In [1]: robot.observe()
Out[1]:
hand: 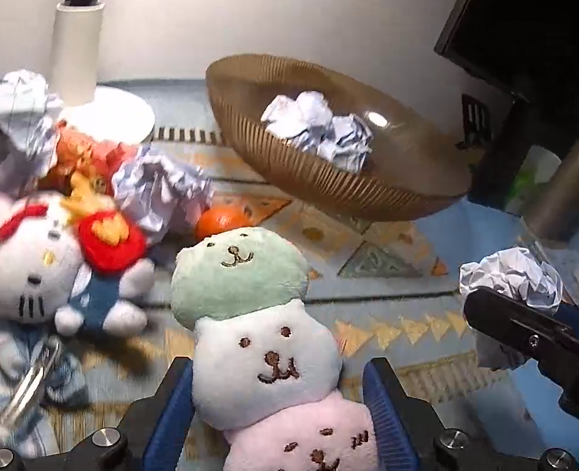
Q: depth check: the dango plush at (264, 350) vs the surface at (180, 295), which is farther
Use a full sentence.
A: Measured from the camera, the farther of the dango plush at (264, 350) and the surface at (180, 295) is the surface at (180, 295).
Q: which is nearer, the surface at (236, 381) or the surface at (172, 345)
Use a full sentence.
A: When the surface at (236, 381) and the surface at (172, 345) are compared by distance to the camera, the closer is the surface at (236, 381).
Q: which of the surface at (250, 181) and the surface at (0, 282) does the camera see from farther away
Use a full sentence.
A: Of the pair the surface at (250, 181) and the surface at (0, 282), the one farther out is the surface at (250, 181).
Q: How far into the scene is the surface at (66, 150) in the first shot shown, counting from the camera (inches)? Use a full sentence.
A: The surface at (66, 150) in the first shot shown appears at a camera distance of 8.6 inches.
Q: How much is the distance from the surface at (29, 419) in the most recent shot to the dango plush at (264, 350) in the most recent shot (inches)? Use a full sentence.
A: The dango plush at (264, 350) in the most recent shot lies at a distance from the surface at (29, 419) in the most recent shot of about 4.4 inches.
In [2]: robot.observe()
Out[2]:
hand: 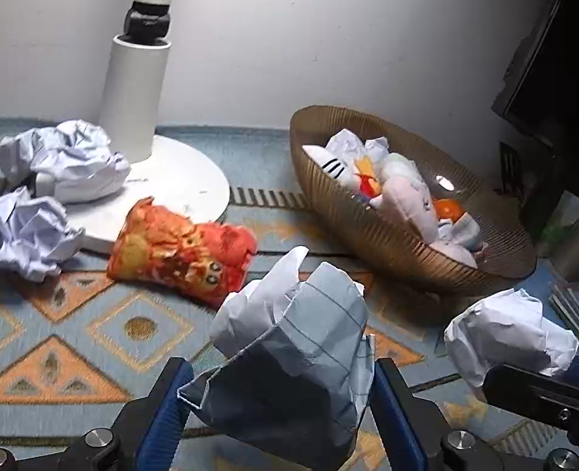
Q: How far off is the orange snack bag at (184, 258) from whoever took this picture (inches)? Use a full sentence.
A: From the viewpoint of this photo, the orange snack bag at (184, 258) is 8.3 inches away.
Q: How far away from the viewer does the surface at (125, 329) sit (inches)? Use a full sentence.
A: Looking through the camera, the surface at (125, 329) is about 7.5 inches away.
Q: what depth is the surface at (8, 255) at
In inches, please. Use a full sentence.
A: The surface at (8, 255) has a depth from the camera of 6.1 inches.
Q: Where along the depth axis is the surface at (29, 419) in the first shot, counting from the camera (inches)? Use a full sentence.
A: The surface at (29, 419) in the first shot sits 4.6 inches from the camera.
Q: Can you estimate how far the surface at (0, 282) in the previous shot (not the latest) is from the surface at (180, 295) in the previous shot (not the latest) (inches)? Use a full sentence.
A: Measured point to point, the surface at (180, 295) in the previous shot (not the latest) and the surface at (0, 282) in the previous shot (not the latest) are 3.7 inches apart.
